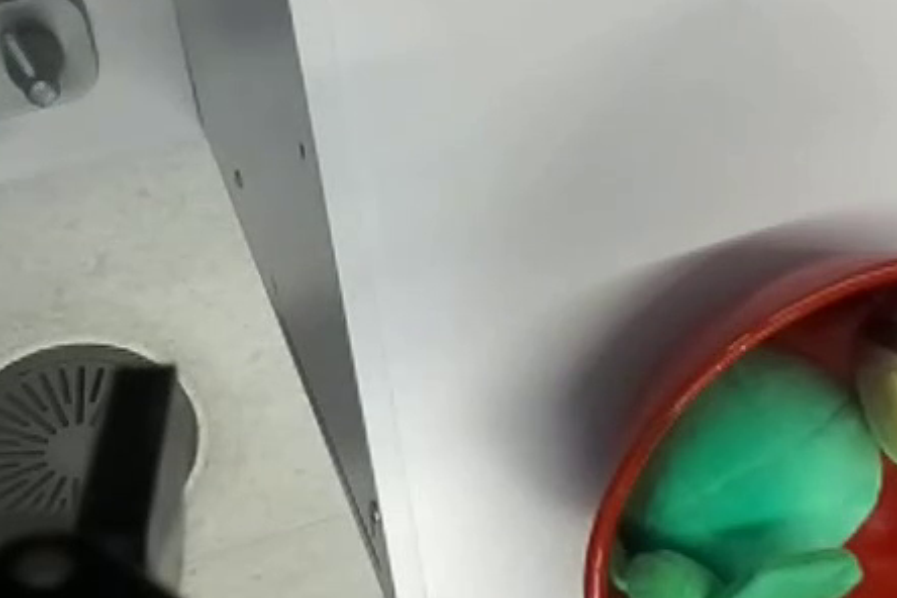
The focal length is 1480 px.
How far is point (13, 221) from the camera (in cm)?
125.5
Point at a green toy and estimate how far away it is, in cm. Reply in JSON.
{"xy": [760, 483], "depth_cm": 36.1}
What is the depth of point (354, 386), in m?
0.40
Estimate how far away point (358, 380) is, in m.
0.39
